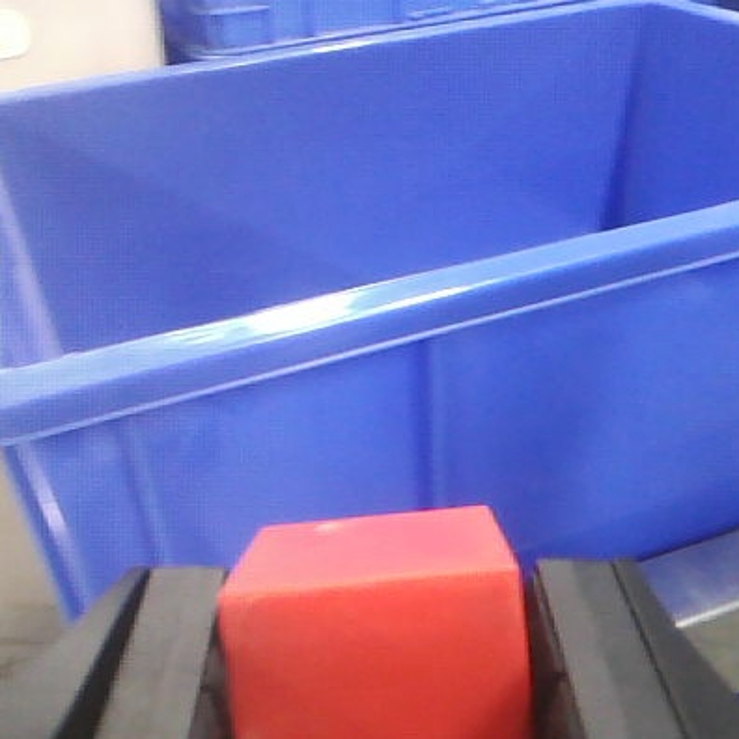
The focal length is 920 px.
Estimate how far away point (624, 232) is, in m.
0.320
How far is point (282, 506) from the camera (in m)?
0.320
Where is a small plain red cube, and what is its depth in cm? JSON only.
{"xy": [376, 633], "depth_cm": 10.3}
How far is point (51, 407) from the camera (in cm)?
25.4
